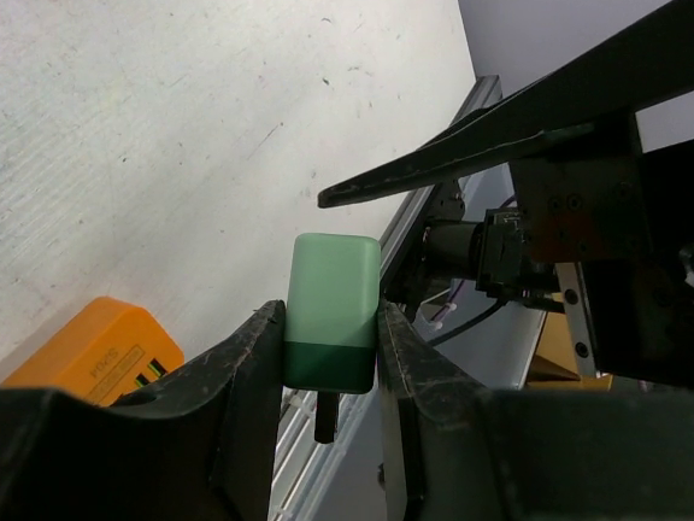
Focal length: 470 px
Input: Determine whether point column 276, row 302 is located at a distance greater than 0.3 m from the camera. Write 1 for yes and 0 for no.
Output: 0
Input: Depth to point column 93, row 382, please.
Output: 0.211 m
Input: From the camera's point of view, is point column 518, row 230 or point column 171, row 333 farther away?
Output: point column 518, row 230
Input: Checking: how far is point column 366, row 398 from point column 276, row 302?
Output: 0.342 m
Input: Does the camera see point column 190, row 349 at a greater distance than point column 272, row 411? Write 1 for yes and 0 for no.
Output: 1
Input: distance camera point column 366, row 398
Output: 0.459 m
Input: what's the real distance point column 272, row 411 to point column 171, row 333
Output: 0.192 m
